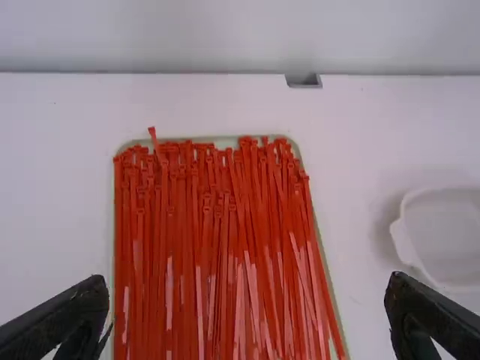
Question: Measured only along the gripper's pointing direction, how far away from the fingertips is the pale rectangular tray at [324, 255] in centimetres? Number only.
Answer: 23.5

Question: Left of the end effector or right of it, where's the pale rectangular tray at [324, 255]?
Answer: right

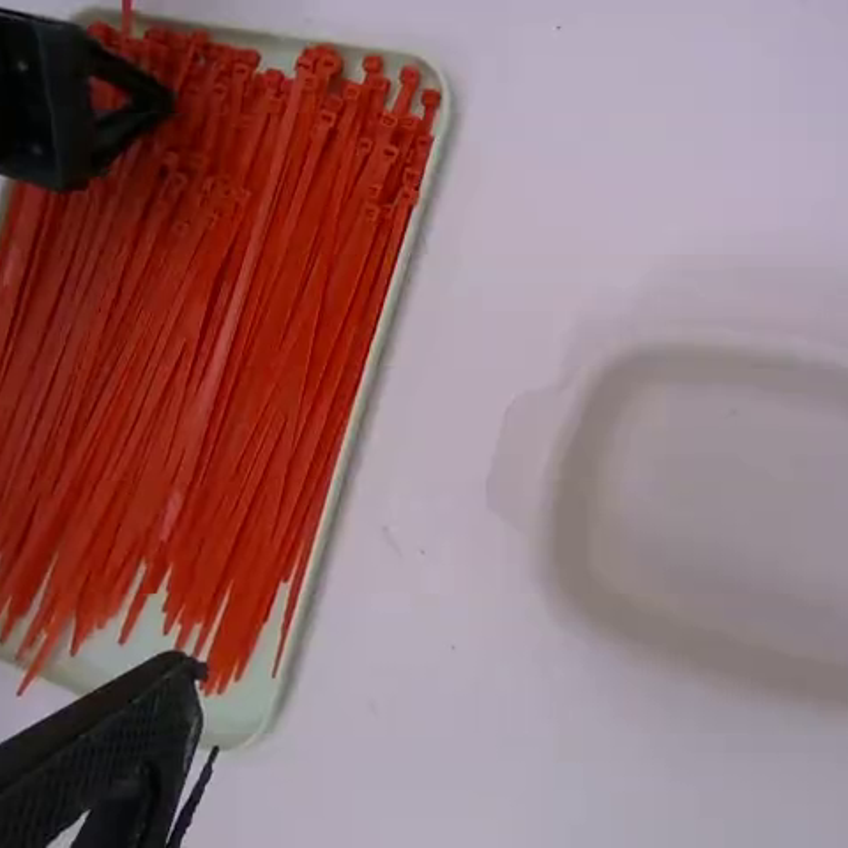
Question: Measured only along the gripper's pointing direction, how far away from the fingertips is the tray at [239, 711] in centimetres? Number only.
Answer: 18.7

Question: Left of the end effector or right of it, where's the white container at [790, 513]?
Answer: right

